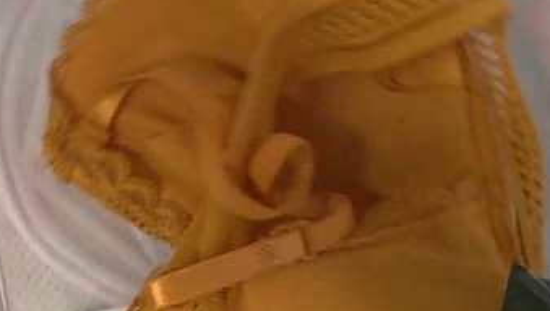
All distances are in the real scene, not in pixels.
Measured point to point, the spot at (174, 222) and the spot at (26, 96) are 8.9 centimeters apart.
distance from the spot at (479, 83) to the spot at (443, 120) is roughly 1.5 centimeters
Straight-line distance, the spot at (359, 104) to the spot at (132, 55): 7.1 centimeters.
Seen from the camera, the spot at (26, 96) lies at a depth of 26.3 centimeters.
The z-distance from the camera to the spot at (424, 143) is 21.5 centimeters.
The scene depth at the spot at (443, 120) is 21.5 centimeters.
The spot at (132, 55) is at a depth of 21.1 centimeters.
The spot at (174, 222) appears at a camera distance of 22.1 centimeters.
